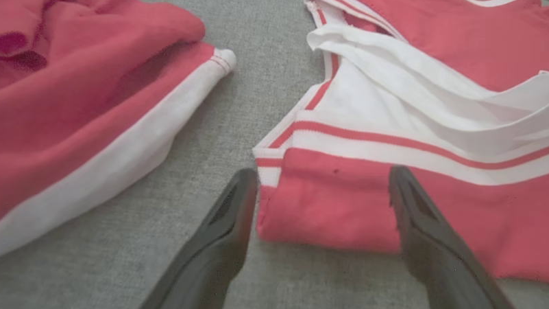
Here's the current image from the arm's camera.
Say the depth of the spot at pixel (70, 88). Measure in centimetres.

11.8

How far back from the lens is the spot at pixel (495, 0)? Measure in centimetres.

24.6

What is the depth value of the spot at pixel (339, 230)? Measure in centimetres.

11.3

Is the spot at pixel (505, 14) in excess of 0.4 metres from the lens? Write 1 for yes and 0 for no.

0

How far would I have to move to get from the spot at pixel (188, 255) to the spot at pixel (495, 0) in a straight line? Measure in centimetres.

30.0

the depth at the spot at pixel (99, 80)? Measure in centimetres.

12.4

